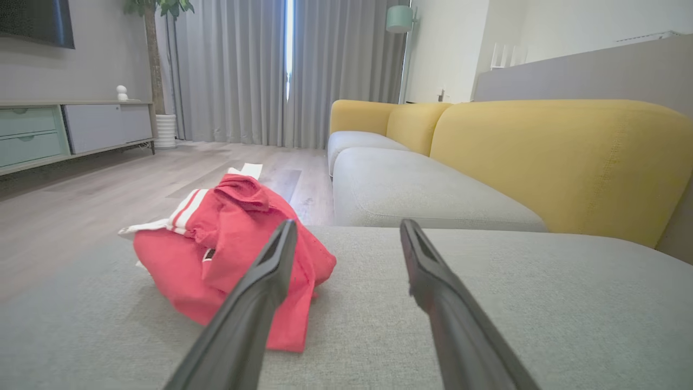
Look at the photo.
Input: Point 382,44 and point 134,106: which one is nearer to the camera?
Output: Point 134,106 is the nearer one.
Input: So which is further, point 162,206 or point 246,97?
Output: Point 246,97 is more distant.
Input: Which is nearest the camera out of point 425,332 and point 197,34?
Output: Going with point 425,332.
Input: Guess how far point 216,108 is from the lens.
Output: Looks like 3.41 m.
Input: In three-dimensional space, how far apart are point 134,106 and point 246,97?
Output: That's roughly 1.44 m.
